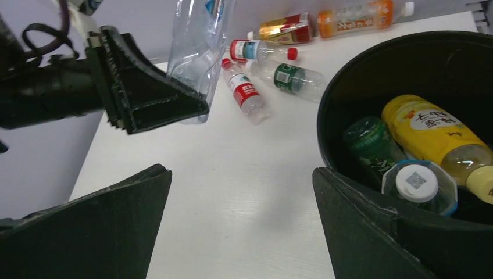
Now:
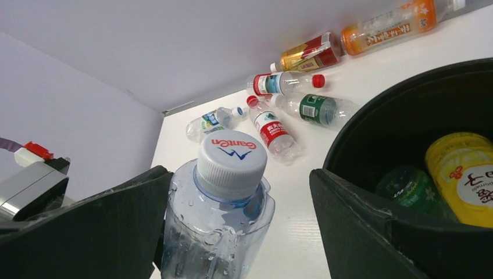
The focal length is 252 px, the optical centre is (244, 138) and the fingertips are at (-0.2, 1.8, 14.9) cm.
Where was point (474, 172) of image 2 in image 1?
[422, 112]
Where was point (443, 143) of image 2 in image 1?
[397, 101]
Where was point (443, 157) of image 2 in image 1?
[398, 108]
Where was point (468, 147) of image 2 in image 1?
[417, 101]
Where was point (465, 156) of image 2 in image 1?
[416, 105]
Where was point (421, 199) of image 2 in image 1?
[380, 137]
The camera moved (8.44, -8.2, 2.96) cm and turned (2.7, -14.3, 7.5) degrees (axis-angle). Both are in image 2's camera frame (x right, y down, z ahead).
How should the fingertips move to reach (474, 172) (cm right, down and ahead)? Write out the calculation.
Same point in image 1: (422, 112)
Lens distortion: small
With the camera's turn undone = (422, 112) rotated by (-2.7, 14.3, -7.5) degrees = (531, 85)
Shift in y = 85 - 172 = -87 px
Pixels from centre = 85 - 138 = -53 px
Depth = (focal length * move down - pixels from centre * move ahead) / shift = (252 * (-8.2) - (-53) * 2.96) / (-87) = (-2066.4 - (-156.88)) / (-87) = -1909.52 / (-87) = 21.9 cm
Right of the camera: about 20.3 cm
Down from the camera: about 3.0 cm
From the fingertips = (right, down, depth) - fingertips = (20.3, 3.0, 21.9) - (-0.2, 1.8, 14.9) = (20.5, 1.2, 7.0) cm
Between the fingers? no
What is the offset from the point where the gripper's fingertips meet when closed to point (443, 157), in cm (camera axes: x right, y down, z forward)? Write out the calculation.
Same point in image 1: (398, 108)
Lens distortion: small
With the camera's turn undone = (398, 108) rotated by (-2.7, 14.3, -7.5) degrees = (494, 86)
Shift in y = 86 - 157 = -71 px
Pixels from centre = 86 - 138 = -52 px
Depth = (focal length * move down - pixels from centre * move ahead) / shift = (252 * (-8.2) - (-52) * 2.96) / (-71) = (-2066.4 - (-153.92)) / (-71) = -1912.48 / (-71) = 26.9 cm
Right of the camera: about 21.5 cm
Down from the camera: about 2.1 cm
From the fingertips = (right, down, depth) - fingertips = (21.5, 2.1, 26.9) - (-0.2, 1.8, 14.9) = (21.7, 0.3, 12.0) cm
Between the fingers? no
